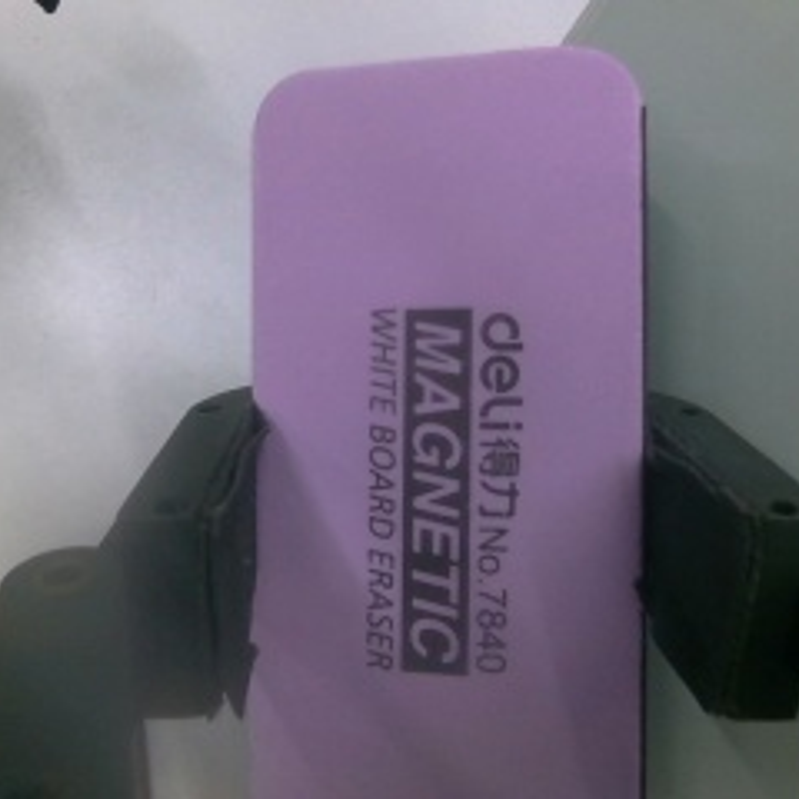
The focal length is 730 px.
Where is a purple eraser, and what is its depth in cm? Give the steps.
Location: (447, 687)
Edge pixels: (271, 422), (640, 422)
Apparent span = 640 - 271 = 369 px
Actual span ≈ 4.1 cm
Depth = focal length × actual span / apparent span = 730 × 4.1 / 369 = 8.1 cm
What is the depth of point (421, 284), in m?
0.08
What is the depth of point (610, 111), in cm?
7.7
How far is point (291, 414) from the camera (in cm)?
8.3
